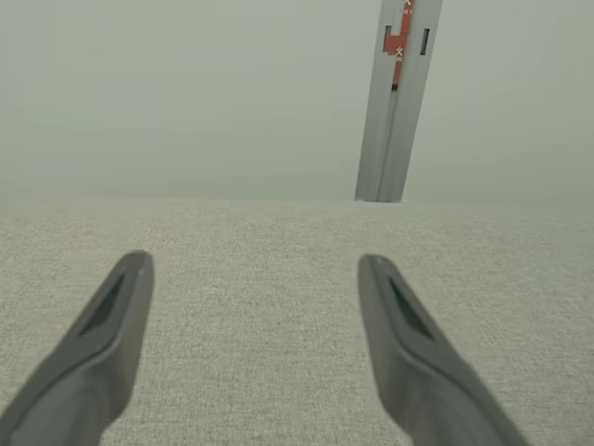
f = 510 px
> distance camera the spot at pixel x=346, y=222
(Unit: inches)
Estimated at 18.1 inches.
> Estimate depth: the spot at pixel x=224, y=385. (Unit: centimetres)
About 26.8 centimetres from the camera.
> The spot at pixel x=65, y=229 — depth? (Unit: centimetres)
About 41.4 centimetres from the camera.
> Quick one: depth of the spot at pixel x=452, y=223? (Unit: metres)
Roughly 0.475 metres.
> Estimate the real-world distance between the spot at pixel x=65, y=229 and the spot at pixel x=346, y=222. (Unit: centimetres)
approx 24.4 centimetres
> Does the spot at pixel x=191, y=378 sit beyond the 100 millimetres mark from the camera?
yes
